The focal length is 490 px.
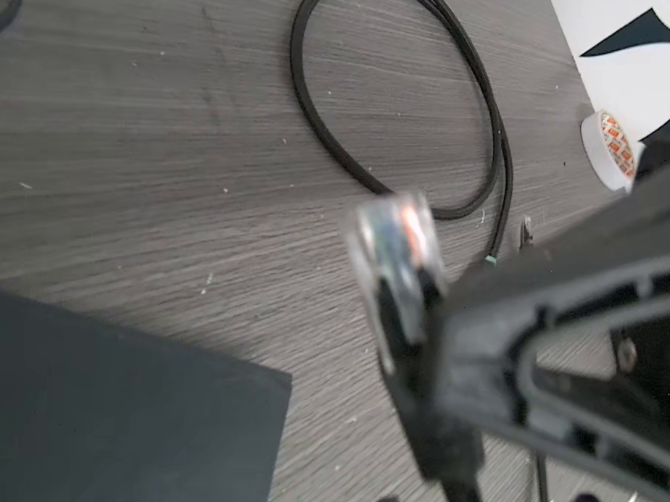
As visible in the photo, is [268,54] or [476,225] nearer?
[268,54]

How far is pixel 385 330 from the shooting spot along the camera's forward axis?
0.068 metres

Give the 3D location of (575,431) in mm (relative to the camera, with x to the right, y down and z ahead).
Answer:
(37, 26, 68)

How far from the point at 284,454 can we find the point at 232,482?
42mm

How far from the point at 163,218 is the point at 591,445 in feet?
0.627

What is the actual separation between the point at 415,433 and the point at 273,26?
10.54 inches

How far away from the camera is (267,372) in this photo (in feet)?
0.640

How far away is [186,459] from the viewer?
172 mm

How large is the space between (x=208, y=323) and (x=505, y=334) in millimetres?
171

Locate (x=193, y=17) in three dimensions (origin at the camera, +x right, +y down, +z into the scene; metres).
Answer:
(-0.063, -0.105, 0.264)

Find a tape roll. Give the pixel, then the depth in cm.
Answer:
[612, 152], 49.9 cm

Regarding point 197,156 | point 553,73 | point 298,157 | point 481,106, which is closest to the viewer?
point 197,156

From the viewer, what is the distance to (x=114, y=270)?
0.208m

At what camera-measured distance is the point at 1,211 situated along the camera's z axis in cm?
19.7

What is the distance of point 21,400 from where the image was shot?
0.158 m

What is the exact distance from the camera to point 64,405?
0.162 metres

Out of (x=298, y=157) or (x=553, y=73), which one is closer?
(x=298, y=157)

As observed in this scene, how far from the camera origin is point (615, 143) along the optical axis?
51.2cm
